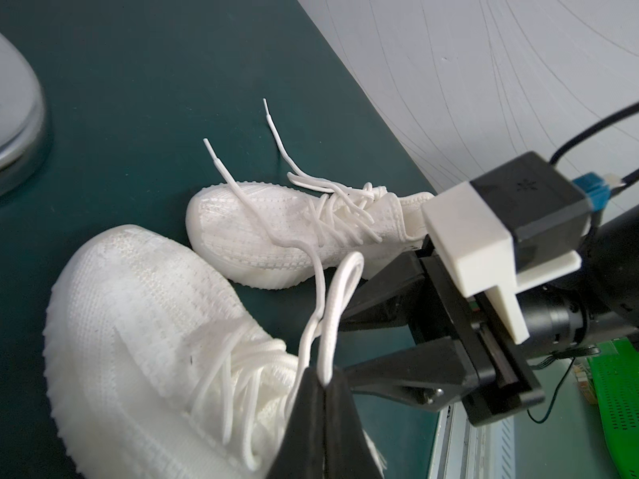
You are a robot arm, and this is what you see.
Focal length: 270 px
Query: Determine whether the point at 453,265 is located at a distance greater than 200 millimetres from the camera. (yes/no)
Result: No.
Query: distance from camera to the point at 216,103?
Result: 283 millimetres.
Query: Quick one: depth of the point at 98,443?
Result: 115 millimetres.
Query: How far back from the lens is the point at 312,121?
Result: 394 millimetres.
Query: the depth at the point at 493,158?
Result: 590 millimetres.
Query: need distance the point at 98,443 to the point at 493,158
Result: 721 millimetres.
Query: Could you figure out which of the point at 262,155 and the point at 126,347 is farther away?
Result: The point at 262,155.
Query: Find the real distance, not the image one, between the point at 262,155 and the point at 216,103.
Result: 69 millimetres.
